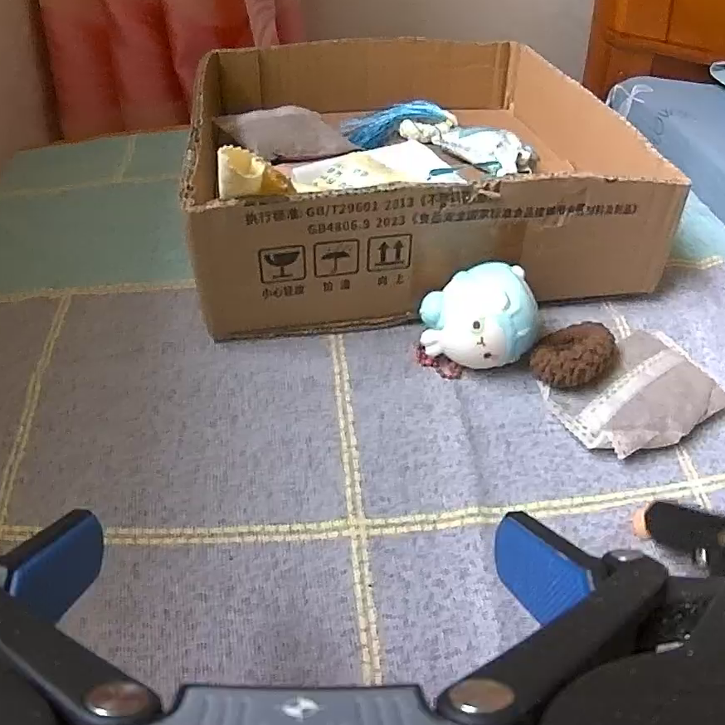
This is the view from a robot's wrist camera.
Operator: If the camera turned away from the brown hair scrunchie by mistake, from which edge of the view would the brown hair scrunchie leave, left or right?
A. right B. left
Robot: A.
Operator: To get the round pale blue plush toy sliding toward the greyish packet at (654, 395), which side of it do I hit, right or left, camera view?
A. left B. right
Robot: A.
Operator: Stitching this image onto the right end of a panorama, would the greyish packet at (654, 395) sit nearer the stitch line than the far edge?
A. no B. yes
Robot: A.
